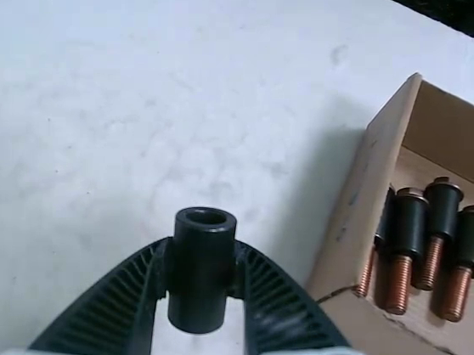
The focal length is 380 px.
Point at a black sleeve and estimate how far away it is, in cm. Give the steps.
Position in the image: (202, 267)
Endpoints: (195, 332), (209, 207)
Apparent span = sqrt((209 - 195)^2 + (332 - 207)^2) = 126 px
Real span ≈ 4.2 cm
Depth = focal length * real span / apparent span = 380 * 4.2 / 126 = 12.7 cm
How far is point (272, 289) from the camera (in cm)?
10.4
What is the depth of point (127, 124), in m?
0.227
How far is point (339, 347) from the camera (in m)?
0.084
